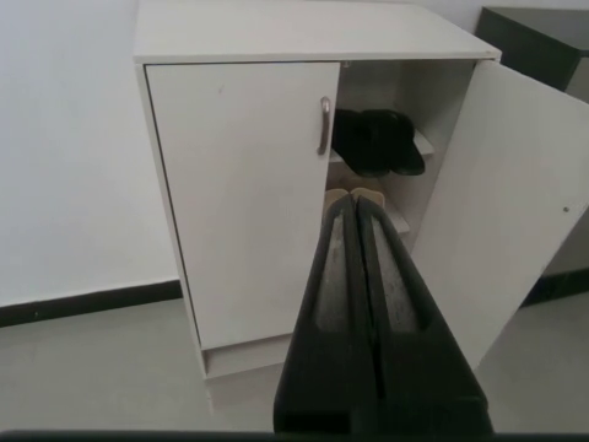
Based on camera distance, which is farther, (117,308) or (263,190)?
(117,308)

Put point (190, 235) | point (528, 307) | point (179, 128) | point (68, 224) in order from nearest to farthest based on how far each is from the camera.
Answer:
point (179, 128), point (190, 235), point (68, 224), point (528, 307)

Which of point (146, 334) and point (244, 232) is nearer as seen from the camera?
point (244, 232)

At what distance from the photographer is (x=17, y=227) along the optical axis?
2.910 feet

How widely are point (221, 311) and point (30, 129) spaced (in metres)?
0.48

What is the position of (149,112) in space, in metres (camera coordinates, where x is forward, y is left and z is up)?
(0.495, 0.173, 0.130)

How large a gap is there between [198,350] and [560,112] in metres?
0.76

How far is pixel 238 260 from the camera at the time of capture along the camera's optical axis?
2.317 feet

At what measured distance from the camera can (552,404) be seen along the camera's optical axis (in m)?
0.97

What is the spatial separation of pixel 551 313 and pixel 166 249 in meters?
1.11

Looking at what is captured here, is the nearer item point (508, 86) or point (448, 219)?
point (508, 86)

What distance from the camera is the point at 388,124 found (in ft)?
2.47

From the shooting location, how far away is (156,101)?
0.49m

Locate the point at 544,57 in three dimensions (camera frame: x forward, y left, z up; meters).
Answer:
(0.675, -0.437, 0.287)

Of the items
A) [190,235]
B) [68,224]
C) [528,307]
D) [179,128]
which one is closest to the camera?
[179,128]

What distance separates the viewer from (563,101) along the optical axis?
0.49m

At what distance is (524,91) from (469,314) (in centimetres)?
42.1

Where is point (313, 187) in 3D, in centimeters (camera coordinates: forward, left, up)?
(64.3, -3.1, 5.4)

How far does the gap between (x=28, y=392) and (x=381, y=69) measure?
1.05 metres

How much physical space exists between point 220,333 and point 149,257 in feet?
1.03

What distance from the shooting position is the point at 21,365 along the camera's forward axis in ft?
3.21

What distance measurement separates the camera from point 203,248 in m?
0.66

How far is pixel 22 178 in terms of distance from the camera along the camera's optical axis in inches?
32.24
